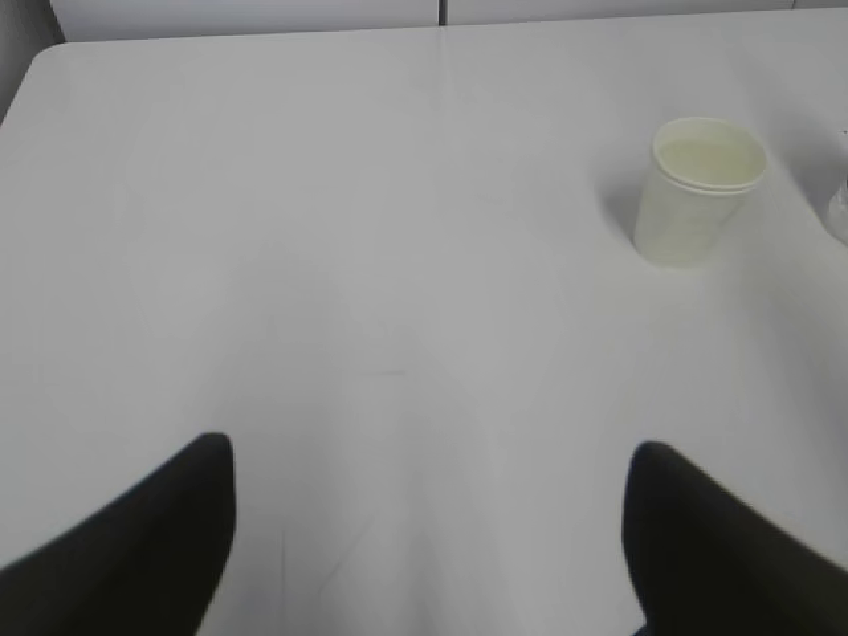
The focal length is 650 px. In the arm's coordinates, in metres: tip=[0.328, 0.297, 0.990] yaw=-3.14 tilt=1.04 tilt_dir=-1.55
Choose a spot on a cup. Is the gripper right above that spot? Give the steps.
Cup: pixel (708, 162)
Spot straight below the gripper: below the picture
Offset right in the picture ≈ 0.165 m
Offset up in the picture ≈ 0.271 m
Picture right, in the arm's axes = (cos(yaw), sin(yaw)) = (cos(-3.14), sin(-3.14)) = (-1.000, -0.002)
Picture up, in the arm's axes = (-sin(yaw), cos(yaw)) = (0.002, -1.000)
Move = offset right × picture right + offset up × picture up = 0.165 × (-1.000, -0.002) + 0.271 × (0.002, -1.000) = (-0.164, -0.271) m
Goal = tip + move = (0.328, 0.297) + (-0.164, -0.271) = (0.164, 0.026) m
Distance to move = √((-0.164)² + (-0.271)²) = 0.317 m
Lined up (within 0.02 m)? 0.317 ≥ 0.02, so no
